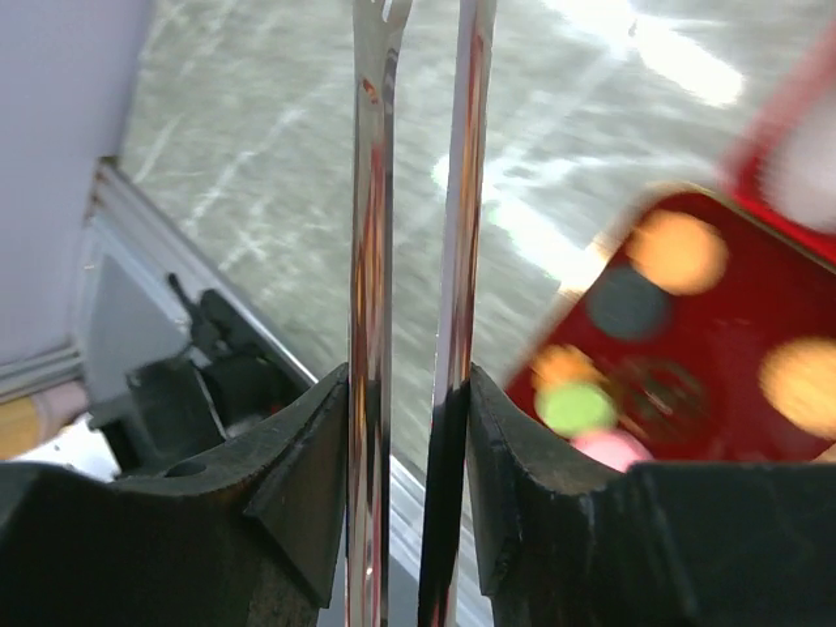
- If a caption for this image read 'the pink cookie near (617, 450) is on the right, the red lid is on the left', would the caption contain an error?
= yes
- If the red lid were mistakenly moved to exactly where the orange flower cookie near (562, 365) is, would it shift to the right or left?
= left
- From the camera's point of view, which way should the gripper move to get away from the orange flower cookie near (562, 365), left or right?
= left
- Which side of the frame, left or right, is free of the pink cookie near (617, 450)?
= left
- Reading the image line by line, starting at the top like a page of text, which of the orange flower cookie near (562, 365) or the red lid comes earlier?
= the red lid
